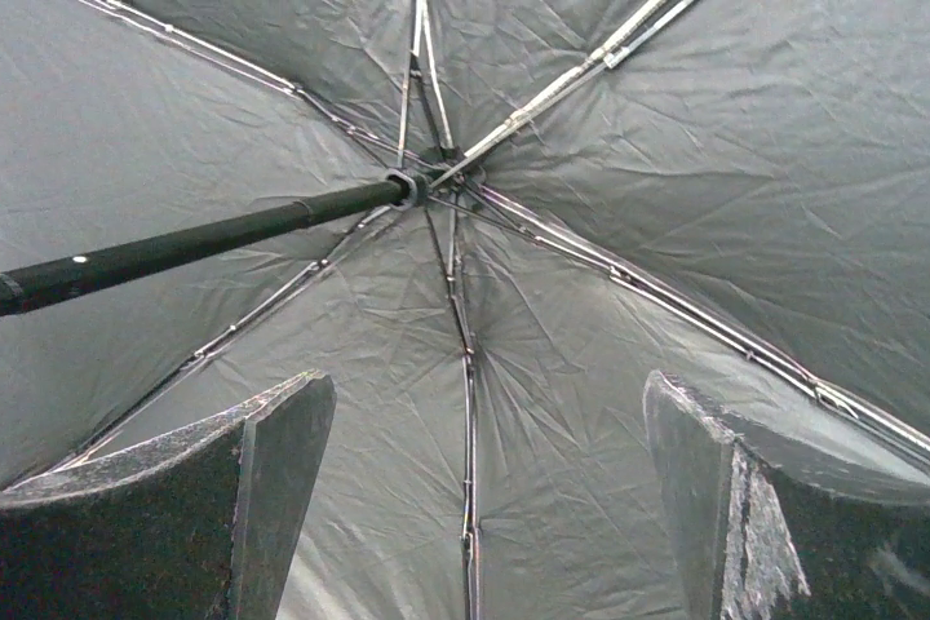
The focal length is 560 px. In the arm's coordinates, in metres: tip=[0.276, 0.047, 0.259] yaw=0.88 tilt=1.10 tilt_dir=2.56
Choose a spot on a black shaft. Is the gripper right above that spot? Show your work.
Black shaft: at (27, 289)
Where the gripper would land: (561, 412)
Gap right in the image ≈ -0.089 m
Gap up in the image ≈ 0.017 m
Image right, in the arm's axes = (cos(yaw), sin(yaw)) = (cos(0.88), sin(0.88)) = (0.637, 0.771)
Image up, in the arm's axes = (-sin(yaw), cos(yaw)) = (-0.771, 0.637)
Move = gap right × image right + gap up × image up = -0.089 × (0.637, 0.771) + 0.017 × (-0.771, 0.637) = (-0.070, -0.058) m
New position = tip + move = (0.276, 0.047) + (-0.070, -0.058) = (0.206, -0.011) m
Distance to move = √((-0.070)² + (-0.058)²) = 0.091 m
Lined up (within 0.02 m)? 0.091 ≥ 0.02, so no
